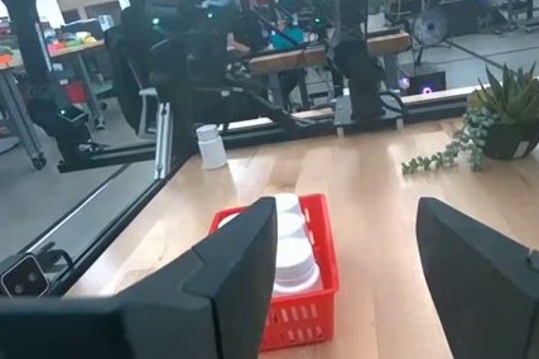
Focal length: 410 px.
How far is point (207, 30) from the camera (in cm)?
65.0
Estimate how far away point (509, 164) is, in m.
0.527
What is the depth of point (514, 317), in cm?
6.2
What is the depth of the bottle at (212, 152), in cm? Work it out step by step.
Actual size ≈ 7.3 cm
Endpoints: (207, 126), (215, 168)
Size in the image = √((215 − 207)² + (168 − 126)²) = 43 px
Depth = focal length × actual size / size in the image = 410 × 7.3 / 43 = 69.6 cm
